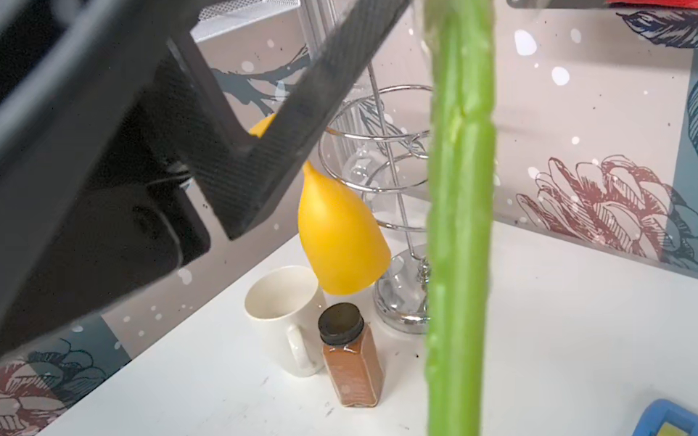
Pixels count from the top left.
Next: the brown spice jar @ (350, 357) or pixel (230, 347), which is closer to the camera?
the brown spice jar @ (350, 357)
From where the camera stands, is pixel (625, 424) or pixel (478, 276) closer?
pixel (478, 276)
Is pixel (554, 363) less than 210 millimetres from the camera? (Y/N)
N
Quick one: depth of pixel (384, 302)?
618 millimetres
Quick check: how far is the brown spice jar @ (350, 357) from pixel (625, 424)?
270 millimetres
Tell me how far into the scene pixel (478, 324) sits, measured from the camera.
61 millimetres
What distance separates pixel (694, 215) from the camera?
536 millimetres
